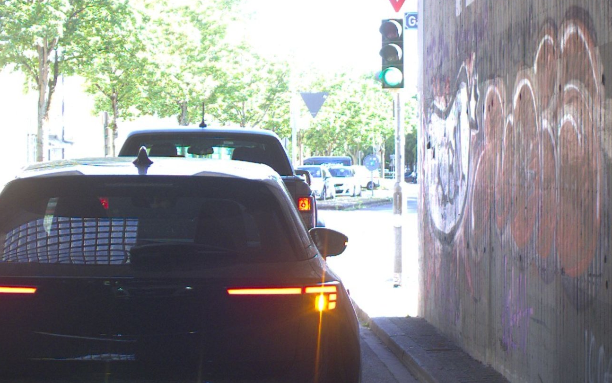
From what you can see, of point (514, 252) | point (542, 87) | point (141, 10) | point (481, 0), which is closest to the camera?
point (542, 87)

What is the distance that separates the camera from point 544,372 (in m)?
9.83

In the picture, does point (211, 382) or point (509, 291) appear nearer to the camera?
point (211, 382)

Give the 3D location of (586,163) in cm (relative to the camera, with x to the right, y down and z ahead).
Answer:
(149, -15, 867)

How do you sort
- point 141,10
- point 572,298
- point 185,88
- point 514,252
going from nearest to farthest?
point 572,298
point 514,252
point 141,10
point 185,88

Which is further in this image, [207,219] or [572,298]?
[572,298]

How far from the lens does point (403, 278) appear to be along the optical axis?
20.5 m

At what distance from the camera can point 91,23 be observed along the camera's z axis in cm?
5582

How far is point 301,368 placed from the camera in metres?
6.00

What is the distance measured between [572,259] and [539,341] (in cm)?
119

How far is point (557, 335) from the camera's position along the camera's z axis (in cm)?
938

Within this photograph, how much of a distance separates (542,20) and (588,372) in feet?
7.71

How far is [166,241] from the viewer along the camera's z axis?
594 centimetres

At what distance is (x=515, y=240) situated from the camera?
10.8 meters

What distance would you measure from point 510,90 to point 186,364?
564 cm

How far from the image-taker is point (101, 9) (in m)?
59.4

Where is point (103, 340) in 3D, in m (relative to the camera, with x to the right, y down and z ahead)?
(-0.72, 0.53, 5.79)

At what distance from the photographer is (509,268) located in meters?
11.0

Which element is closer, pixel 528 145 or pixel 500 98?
pixel 528 145

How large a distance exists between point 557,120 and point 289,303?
395 centimetres

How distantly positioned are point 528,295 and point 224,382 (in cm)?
474

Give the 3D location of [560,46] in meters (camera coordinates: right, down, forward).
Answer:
(1.47, -0.83, 9.38)

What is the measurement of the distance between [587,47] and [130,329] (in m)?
3.67
